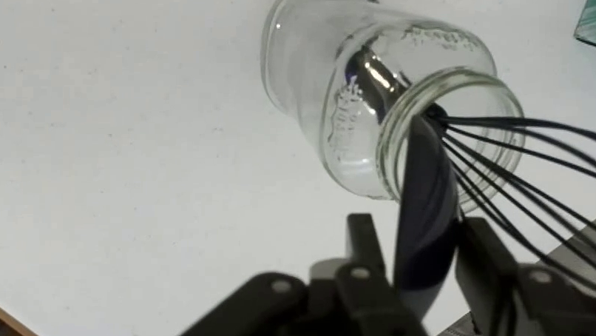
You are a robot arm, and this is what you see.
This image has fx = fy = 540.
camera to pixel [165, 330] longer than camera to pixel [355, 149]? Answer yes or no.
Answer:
yes
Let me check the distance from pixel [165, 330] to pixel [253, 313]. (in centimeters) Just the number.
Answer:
34.0
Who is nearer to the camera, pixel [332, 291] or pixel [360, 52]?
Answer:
pixel [332, 291]
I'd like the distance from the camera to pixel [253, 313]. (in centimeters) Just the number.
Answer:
10.9
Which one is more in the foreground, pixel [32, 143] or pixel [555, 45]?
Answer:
pixel [32, 143]
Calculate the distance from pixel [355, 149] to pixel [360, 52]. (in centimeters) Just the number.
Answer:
4.7
